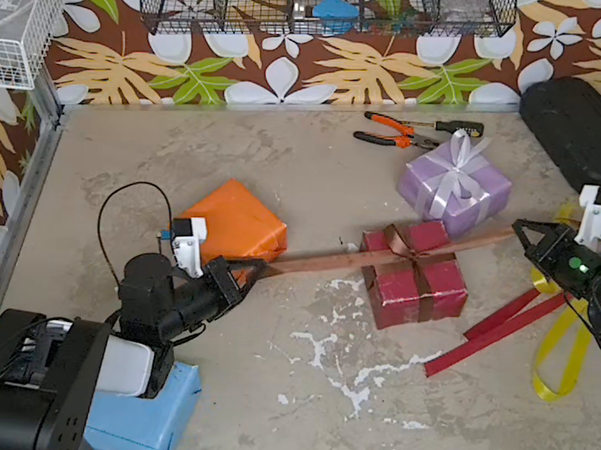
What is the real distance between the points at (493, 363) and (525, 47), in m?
0.600
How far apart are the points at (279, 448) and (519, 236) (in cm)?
44.7
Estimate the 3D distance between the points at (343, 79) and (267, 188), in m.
0.281
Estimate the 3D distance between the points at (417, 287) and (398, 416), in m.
0.182
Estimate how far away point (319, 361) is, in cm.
90.7
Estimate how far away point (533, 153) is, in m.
1.165
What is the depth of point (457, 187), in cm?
100.5
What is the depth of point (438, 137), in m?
1.180
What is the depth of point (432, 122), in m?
1.195
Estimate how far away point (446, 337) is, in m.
0.935
